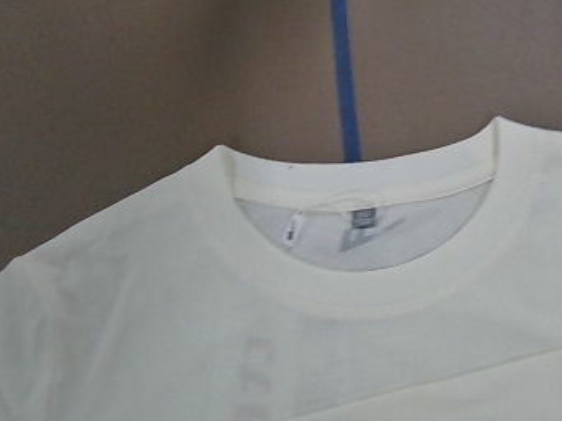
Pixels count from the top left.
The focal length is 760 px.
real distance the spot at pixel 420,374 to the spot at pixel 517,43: 204 mm
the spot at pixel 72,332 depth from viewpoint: 444 mm
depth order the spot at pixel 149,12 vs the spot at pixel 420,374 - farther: The spot at pixel 149,12
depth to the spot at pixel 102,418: 432 mm
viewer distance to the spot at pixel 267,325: 431 mm
